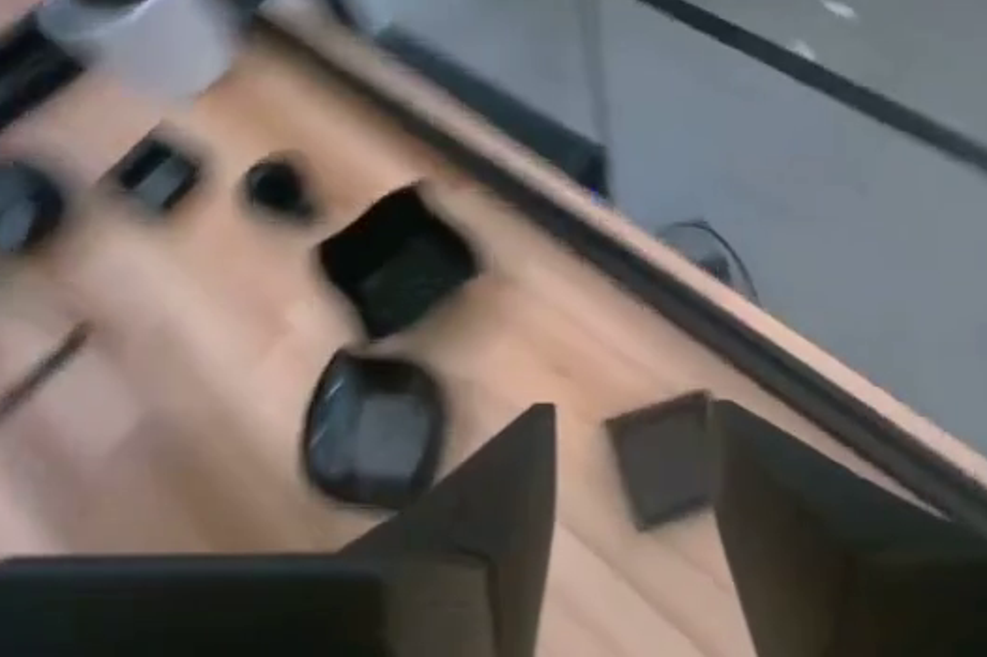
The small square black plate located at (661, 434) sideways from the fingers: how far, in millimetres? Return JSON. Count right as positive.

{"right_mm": 36}

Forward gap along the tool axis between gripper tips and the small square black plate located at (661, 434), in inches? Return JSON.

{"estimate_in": 8.1}

